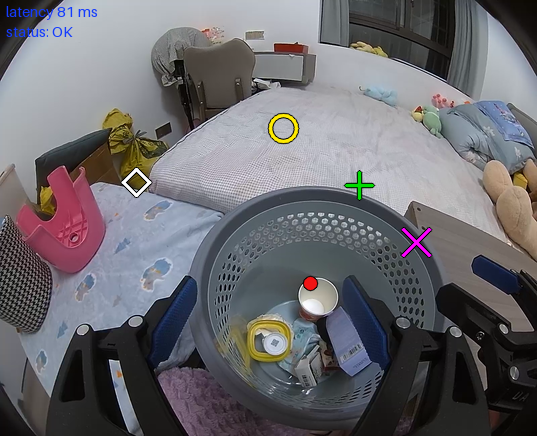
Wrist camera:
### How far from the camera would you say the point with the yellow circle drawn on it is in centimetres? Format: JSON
{"value_cm": 65.0}

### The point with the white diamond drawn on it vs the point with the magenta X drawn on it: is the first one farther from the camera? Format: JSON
{"value": true}

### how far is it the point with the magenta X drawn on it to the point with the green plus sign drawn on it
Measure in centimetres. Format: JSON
{"value_cm": 28.0}

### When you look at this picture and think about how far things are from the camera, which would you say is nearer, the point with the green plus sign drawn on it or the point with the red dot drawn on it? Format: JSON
{"value": "point with the red dot drawn on it"}

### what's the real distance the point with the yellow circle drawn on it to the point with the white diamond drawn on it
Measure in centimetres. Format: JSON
{"value_cm": 97.7}

